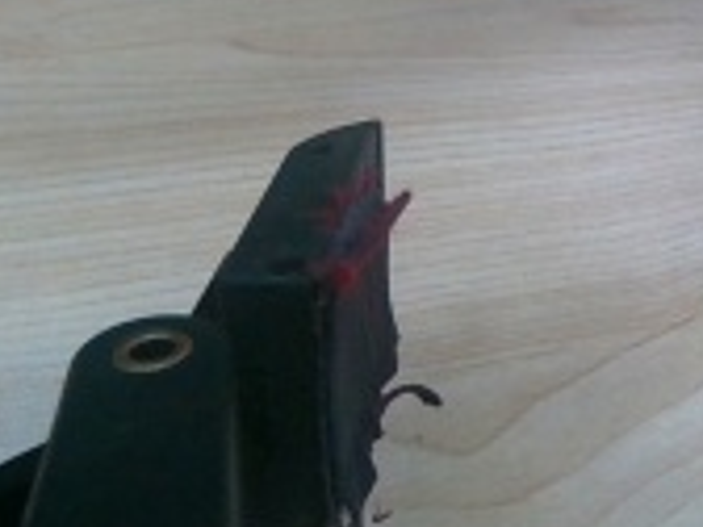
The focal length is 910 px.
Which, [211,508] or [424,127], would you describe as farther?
[424,127]

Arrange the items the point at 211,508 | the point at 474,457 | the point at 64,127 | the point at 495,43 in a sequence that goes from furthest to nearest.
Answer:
the point at 495,43 → the point at 64,127 → the point at 474,457 → the point at 211,508

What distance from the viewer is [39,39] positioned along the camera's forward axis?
213 millimetres

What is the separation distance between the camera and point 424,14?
0.231 meters

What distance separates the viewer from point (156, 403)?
2.71 inches

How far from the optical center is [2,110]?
0.201m

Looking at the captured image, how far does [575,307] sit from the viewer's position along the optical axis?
18.5 centimetres

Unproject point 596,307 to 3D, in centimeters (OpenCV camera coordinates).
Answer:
(5.1, 0.9, 18.5)

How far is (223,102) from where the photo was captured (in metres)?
0.208

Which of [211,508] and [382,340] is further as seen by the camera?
[382,340]

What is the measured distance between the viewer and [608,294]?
18.8cm

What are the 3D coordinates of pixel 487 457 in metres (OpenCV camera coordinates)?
(0.025, 0.035, 0.166)

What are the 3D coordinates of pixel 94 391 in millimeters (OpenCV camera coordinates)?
(-18, 9, 71)

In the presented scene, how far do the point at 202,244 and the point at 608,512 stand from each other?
0.303ft

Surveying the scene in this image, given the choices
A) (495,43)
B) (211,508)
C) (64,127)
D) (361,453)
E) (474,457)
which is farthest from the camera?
(495,43)

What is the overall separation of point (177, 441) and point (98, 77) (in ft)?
0.522

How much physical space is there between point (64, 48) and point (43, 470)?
167mm

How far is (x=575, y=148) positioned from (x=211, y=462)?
0.541 ft

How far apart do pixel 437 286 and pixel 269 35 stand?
7.9cm

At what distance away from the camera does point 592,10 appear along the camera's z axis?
0.239 m

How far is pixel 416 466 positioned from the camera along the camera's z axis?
0.538 ft

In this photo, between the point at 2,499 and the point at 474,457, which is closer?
the point at 2,499
